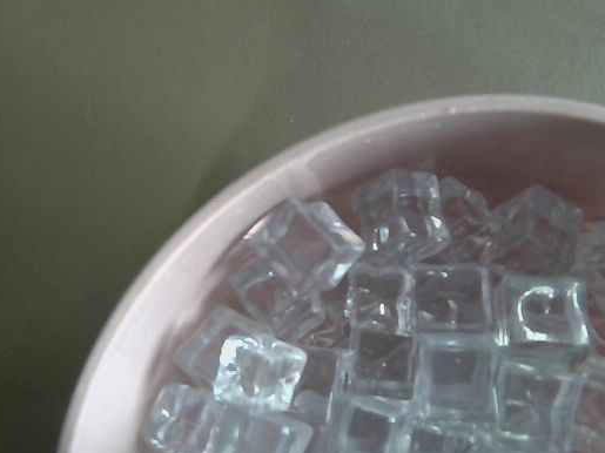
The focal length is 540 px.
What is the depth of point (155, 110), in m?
0.209
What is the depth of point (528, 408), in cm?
16.3
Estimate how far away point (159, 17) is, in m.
0.206
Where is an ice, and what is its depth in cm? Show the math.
Position in the image: (261, 367)
Edges: (220, 360), (297, 383)
Size in the image = sqrt((297 - 220)^2 + (383 - 360)^2) = 80 px
Real size: about 2.3 cm
Distance from the camera = focal length * real size / size in the image = 540 * 2.3 / 80 = 15.5 cm
